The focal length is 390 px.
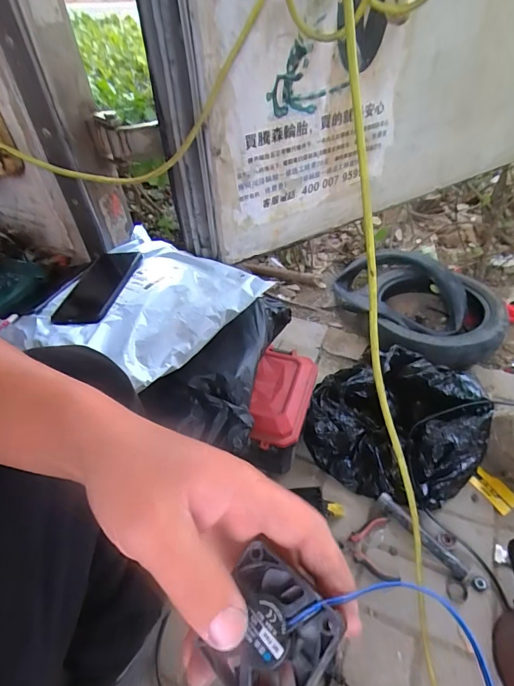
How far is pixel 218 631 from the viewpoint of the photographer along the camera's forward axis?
159 millimetres

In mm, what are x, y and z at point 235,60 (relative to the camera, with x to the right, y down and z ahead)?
(-26, -352, 490)

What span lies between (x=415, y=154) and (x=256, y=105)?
1.221ft

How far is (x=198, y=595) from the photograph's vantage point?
0.159 meters

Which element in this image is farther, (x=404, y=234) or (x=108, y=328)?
(x=404, y=234)

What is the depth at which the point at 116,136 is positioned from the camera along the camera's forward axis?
22.92 inches

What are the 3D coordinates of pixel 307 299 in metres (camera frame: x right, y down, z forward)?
(0.150, -0.130, 1.169)

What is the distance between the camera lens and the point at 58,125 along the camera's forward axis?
0.536 metres

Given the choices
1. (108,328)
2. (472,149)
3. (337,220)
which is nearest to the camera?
(108,328)

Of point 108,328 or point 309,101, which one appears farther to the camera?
point 309,101

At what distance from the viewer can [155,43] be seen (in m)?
0.488

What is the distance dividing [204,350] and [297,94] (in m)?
0.390

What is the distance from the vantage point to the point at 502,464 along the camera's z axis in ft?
2.279

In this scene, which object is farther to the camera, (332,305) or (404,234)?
(404,234)

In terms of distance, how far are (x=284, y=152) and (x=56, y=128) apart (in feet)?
1.067

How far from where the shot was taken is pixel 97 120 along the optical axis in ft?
1.884

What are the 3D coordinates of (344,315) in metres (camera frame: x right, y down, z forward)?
(0.243, -0.077, 1.091)

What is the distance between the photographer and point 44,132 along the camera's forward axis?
550mm

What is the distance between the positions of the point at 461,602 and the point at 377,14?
0.849m

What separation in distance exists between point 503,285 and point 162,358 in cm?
108.3

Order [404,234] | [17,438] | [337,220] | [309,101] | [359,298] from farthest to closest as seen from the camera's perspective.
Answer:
[404,234] > [359,298] > [337,220] > [309,101] > [17,438]

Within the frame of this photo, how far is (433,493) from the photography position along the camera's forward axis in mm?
703

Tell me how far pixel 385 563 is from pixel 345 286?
0.714 metres
